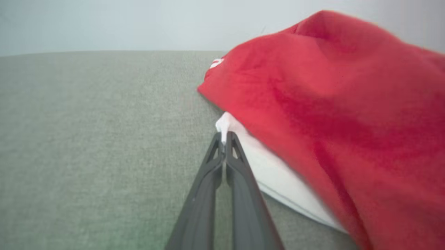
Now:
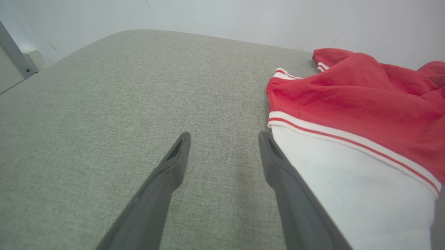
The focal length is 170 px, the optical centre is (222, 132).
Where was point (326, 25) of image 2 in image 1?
[247, 12]
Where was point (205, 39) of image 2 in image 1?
[62, 60]
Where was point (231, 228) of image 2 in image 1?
out of view
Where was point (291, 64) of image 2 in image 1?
[189, 83]
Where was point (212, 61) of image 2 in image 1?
[43, 109]
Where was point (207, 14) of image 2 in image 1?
[93, 16]
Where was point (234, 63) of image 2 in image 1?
[85, 105]
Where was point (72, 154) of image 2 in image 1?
out of view
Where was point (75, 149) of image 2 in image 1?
out of view
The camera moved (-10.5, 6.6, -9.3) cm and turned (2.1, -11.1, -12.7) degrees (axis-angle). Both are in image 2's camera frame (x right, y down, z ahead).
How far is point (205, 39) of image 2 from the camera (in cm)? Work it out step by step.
Match in image 1: (62, 60)
Lens distortion: too large to triangulate
Depth by eye ≈ 34.2 cm
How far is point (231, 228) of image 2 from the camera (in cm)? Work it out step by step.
Match in image 1: out of view, so can't triangulate
Depth by eye ≈ 12.1 cm
